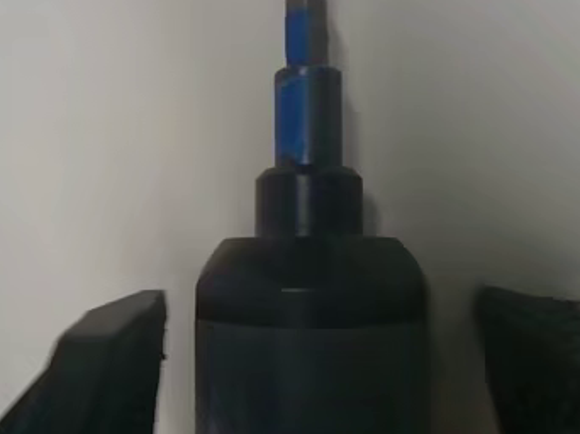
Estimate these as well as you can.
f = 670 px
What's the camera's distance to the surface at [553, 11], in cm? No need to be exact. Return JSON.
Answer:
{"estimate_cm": 9}
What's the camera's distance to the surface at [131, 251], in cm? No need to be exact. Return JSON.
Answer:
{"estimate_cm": 12}
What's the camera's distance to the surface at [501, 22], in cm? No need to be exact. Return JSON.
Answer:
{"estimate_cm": 10}
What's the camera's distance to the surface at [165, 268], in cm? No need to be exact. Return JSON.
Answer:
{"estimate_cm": 12}
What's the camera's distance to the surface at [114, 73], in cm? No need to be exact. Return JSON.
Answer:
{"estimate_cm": 12}
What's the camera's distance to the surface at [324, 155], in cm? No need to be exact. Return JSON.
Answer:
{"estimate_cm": 10}
